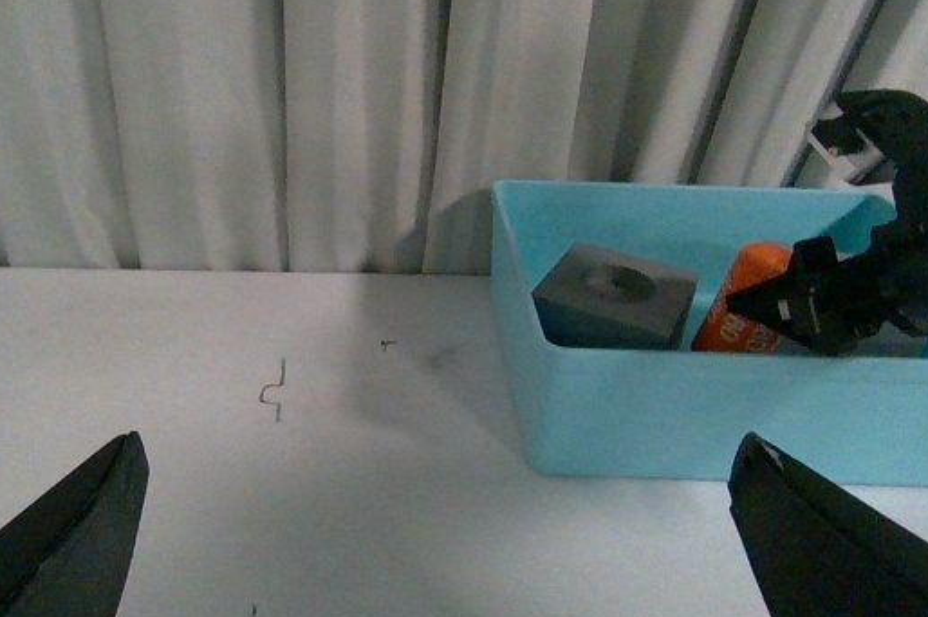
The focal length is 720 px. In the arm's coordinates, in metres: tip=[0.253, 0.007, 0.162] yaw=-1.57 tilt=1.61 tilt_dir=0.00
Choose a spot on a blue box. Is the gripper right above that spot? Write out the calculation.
Blue box: pixel (621, 414)
Spot straight below the gripper: below the picture
Offset right in the picture ≈ 0.150 m
Offset up in the picture ≈ 0.252 m
Picture right, in the arm's axes = (cos(yaw), sin(yaw)) = (cos(-1.57), sin(-1.57)) = (0.001, -1.000)
Picture up, in the arm's axes = (-sin(yaw), cos(yaw)) = (1.000, 0.001)
Move = offset right × picture right + offset up × picture up = 0.150 × (0.001, -1.000) + 0.252 × (1.000, 0.001) = (0.252, -0.150) m
Target = tip + move = (0.253, 0.007) + (0.252, -0.150) = (0.505, -0.143) m
Distance to move = √(0.252² + (-0.150)²) = 0.293 m
Lined up (within 0.02 m)? 0.293 ≥ 0.02, so no
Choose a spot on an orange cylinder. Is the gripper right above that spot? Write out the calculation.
Orange cylinder: pixel (726, 332)
Spot straight below the gripper: below the picture
Offset right in the picture ≈ 0.233 m
Offset up in the picture ≈ 0.311 m
Picture right, in the arm's axes = (cos(yaw), sin(yaw)) = (cos(-1.57), sin(-1.57)) = (0.001, -1.000)
Picture up, in the arm's axes = (-sin(yaw), cos(yaw)) = (1.000, 0.001)
Move = offset right × picture right + offset up × picture up = 0.233 × (0.001, -1.000) + 0.311 × (1.000, 0.001) = (0.311, -0.233) m
Target = tip + move = (0.253, 0.007) + (0.311, -0.233) = (0.564, -0.226) m
Distance to move = √(0.311² + (-0.233)²) = 0.389 m
Lined up (within 0.02 m)? 0.389 ≥ 0.02, so no
